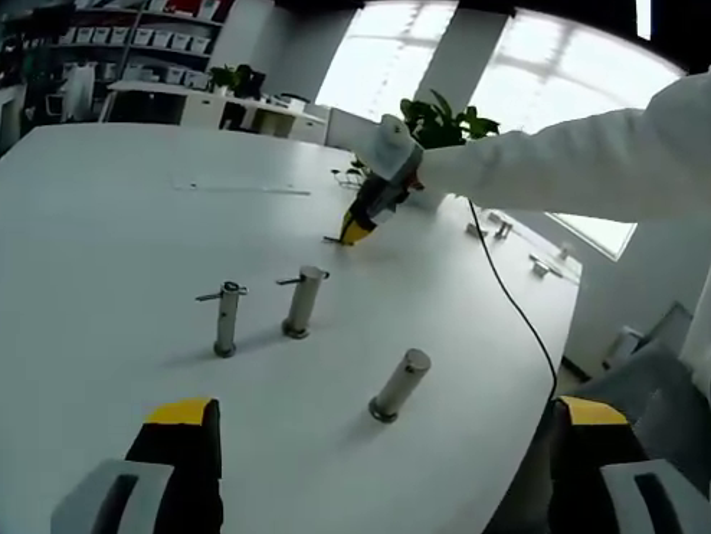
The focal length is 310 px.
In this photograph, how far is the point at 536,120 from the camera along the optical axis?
6.417 ft

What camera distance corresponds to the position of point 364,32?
3.22 metres

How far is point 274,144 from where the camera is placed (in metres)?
1.00

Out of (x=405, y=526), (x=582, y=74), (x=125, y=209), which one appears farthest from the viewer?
(x=582, y=74)

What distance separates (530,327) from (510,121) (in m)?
2.35

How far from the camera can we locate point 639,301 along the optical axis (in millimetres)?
1466

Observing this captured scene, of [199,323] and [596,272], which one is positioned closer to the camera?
[199,323]

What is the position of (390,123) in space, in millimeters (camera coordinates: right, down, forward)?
(38, -166, 322)

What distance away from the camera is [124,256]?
0.26m

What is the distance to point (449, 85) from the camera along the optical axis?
2.43 meters

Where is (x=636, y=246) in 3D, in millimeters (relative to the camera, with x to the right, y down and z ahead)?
(1998, -154, 1474)

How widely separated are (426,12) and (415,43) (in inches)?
19.61

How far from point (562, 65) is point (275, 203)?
2681 millimetres

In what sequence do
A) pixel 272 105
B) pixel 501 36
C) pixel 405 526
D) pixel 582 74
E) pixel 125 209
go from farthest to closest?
pixel 272 105 → pixel 501 36 → pixel 582 74 → pixel 125 209 → pixel 405 526

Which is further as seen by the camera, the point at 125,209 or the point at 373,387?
the point at 125,209

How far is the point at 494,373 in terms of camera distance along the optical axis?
31.6cm

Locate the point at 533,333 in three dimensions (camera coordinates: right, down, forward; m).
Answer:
(0.299, 0.113, 0.444)

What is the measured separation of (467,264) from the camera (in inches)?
24.14

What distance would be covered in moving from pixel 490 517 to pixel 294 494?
0.478 ft

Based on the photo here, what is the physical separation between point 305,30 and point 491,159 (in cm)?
555.9

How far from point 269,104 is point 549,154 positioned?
11.528ft

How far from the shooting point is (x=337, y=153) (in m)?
1.26

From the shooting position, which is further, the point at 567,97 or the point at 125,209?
the point at 567,97
